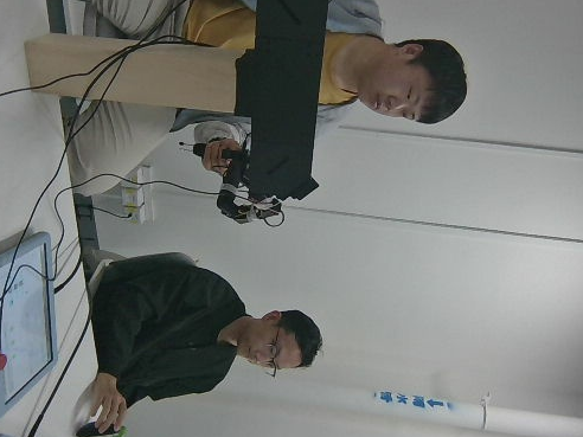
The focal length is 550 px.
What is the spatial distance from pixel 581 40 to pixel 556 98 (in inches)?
9.30

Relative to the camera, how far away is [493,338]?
9.202ft

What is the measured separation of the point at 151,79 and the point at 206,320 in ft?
3.26

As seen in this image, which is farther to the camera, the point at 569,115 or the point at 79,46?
the point at 569,115

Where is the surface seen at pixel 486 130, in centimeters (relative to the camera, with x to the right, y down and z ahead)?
(83.0, -37.4, 234.6)

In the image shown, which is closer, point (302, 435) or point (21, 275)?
point (21, 275)

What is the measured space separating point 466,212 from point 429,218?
16.5cm

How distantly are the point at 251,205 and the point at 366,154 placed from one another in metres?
1.36

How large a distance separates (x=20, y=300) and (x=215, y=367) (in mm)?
891

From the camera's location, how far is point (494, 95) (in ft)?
7.47

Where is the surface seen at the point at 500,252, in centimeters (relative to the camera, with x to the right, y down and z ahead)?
(98.0, 16.1, 259.1)

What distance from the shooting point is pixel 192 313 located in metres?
1.76

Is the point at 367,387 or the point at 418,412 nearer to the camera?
the point at 418,412

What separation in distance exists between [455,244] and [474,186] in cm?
30.5

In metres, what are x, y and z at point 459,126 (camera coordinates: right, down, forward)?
(0.716, -0.395, 2.352)

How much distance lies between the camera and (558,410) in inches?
111.74

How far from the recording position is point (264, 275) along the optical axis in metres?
2.85

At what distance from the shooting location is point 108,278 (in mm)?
1765

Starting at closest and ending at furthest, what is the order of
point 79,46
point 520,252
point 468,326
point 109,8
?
point 79,46
point 109,8
point 520,252
point 468,326

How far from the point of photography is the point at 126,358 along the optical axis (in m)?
1.58

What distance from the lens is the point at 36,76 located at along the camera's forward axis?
1028 millimetres

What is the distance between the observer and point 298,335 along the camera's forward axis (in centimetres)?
175.4

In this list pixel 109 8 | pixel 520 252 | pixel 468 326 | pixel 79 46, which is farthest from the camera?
pixel 468 326
